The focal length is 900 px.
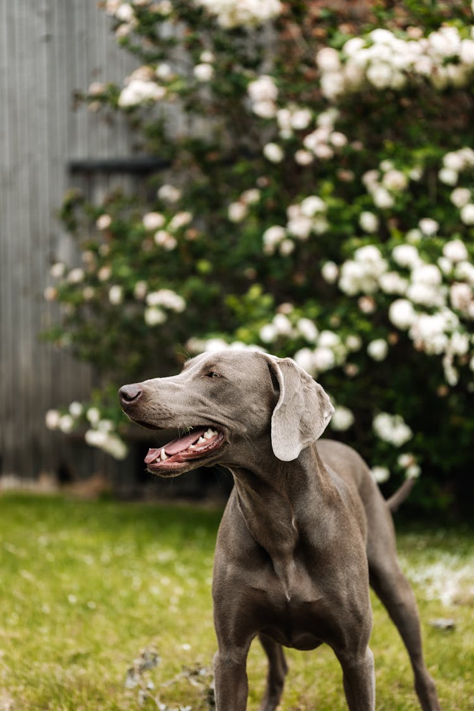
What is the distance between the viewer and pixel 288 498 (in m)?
2.77

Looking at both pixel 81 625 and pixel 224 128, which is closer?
pixel 81 625

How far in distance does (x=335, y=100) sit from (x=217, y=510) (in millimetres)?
3357

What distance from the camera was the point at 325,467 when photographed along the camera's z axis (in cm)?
297

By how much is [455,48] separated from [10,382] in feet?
15.8

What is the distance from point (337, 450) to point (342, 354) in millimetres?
2191

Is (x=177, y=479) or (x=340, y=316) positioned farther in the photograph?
(x=177, y=479)

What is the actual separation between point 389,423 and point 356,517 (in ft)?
9.48

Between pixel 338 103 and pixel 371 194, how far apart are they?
779mm

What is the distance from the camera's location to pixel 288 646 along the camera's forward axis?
9.44ft

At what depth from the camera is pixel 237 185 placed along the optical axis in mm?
7254

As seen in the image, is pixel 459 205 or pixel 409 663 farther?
pixel 459 205

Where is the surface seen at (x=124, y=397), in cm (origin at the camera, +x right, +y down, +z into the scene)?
(-31, 12, 249)

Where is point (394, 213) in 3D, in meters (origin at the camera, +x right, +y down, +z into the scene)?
(1.07, -0.96, 6.08)

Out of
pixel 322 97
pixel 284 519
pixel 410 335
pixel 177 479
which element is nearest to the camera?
pixel 284 519

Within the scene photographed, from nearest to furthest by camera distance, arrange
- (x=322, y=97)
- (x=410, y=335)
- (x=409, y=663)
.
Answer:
1. (x=409, y=663)
2. (x=410, y=335)
3. (x=322, y=97)

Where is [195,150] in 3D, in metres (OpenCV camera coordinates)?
(-0.33, -1.65, 7.19)

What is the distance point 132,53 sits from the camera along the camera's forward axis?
7.14 metres

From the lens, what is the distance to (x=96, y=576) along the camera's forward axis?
515 cm

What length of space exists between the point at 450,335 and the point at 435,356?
2.24 ft

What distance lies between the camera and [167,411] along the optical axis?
2.54 metres

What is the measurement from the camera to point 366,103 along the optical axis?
248 inches

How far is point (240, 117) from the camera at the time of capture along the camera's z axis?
709cm
